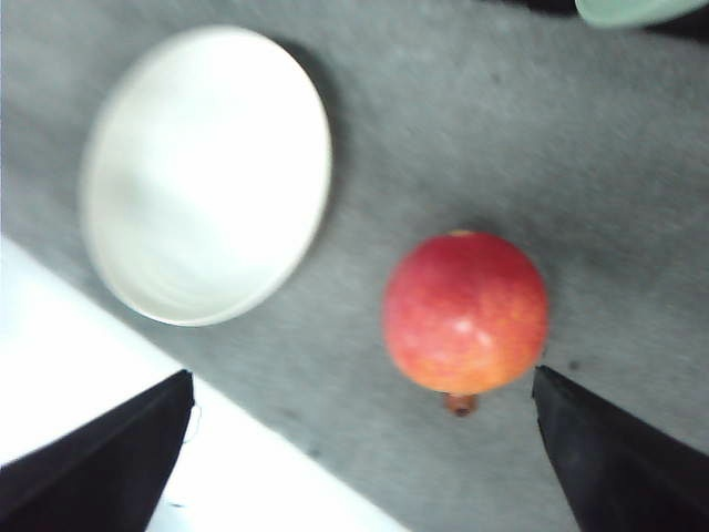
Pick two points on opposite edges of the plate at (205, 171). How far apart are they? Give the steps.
True span ≈ 20.2 cm
Edge pixels: (152, 318), (259, 34)
Span in pixels = √((259 - 152)² + (318 - 34)²) = 303 px
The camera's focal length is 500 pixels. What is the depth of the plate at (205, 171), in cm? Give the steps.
Distance from the camera = focal length × true span / span in pixels = 500 × 20.2 / 303 = 33.3 cm
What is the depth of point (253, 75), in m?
0.345
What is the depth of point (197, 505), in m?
0.344
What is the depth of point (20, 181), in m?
0.447
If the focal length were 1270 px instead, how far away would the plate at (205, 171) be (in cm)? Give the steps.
Distance from the camera = focal length × true span / span in pixels = 1270 × 20.2 / 303 = 84.7 cm
